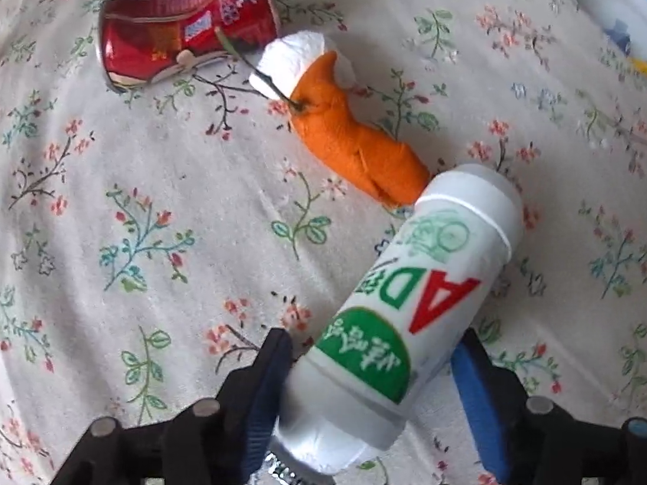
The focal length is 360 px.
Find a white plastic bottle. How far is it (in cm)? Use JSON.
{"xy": [349, 396], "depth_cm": 8.6}
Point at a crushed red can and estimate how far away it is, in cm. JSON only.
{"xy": [155, 31], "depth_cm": 11.6}
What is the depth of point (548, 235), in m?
0.147
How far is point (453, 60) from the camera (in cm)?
16.5
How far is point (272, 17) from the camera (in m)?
0.130
